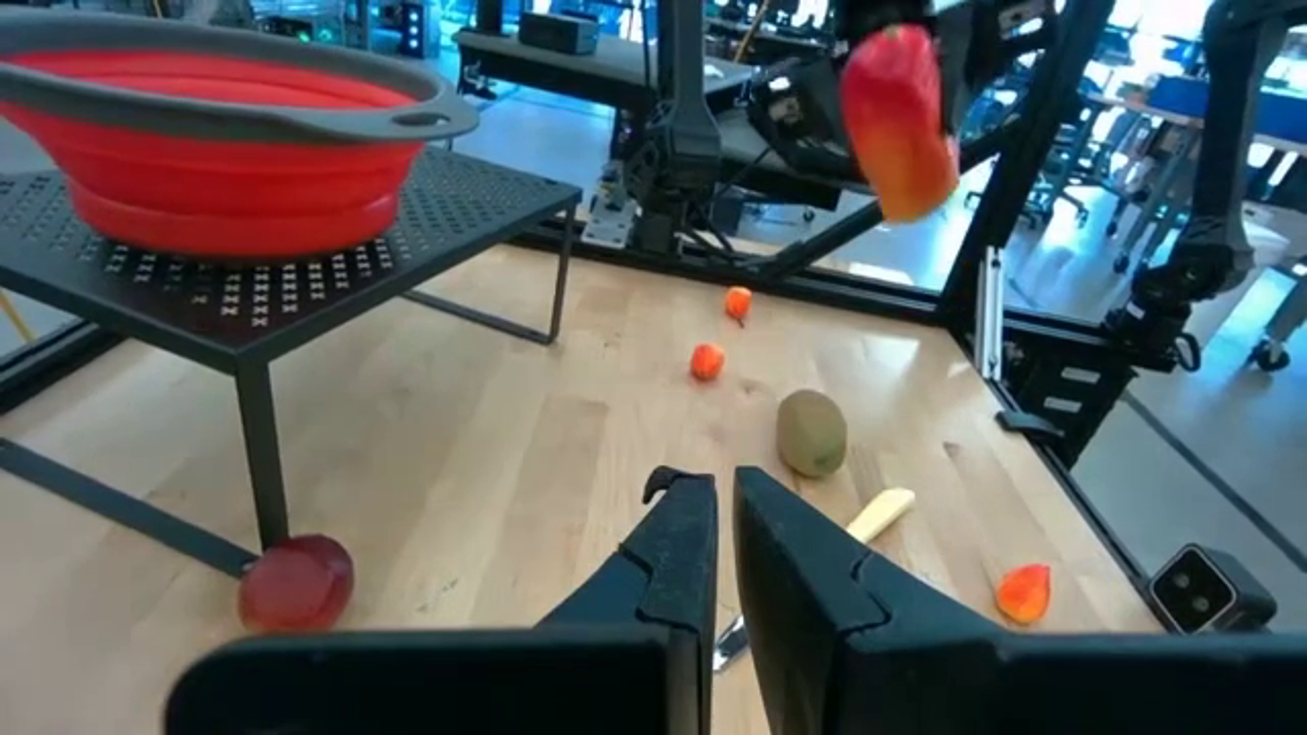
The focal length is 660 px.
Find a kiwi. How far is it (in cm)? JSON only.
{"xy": [809, 419], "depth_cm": 47.7}
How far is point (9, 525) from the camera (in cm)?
32.6
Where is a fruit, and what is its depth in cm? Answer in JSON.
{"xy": [297, 584], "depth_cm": 28.4}
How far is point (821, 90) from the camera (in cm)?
41.7
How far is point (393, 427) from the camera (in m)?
0.45
